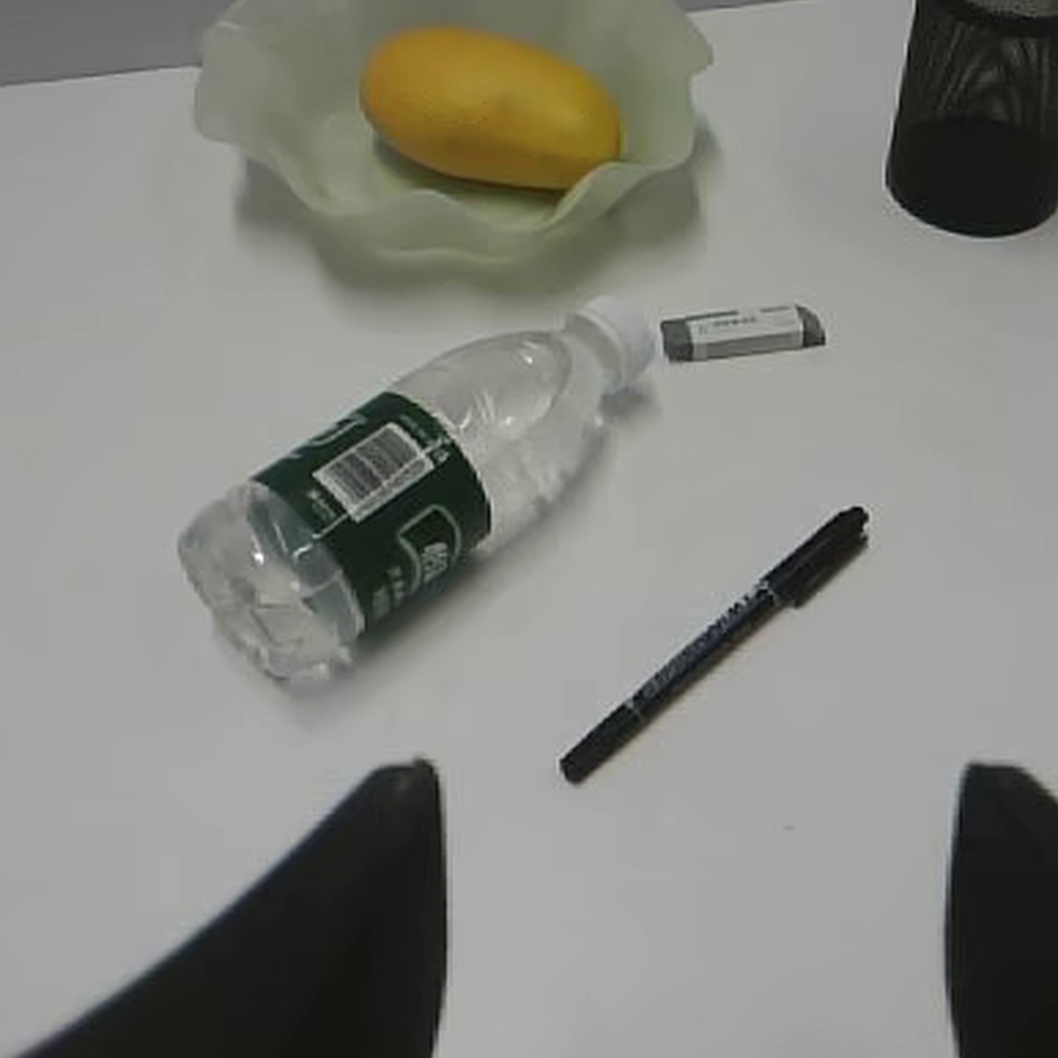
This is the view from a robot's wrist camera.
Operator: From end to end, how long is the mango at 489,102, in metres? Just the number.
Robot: 0.112
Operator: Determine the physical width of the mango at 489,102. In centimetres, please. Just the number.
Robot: 6.1
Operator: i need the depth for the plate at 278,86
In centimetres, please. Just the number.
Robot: 57.6
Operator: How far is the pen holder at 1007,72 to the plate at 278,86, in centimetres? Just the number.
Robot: 30.1
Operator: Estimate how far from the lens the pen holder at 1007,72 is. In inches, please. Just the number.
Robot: 20.1
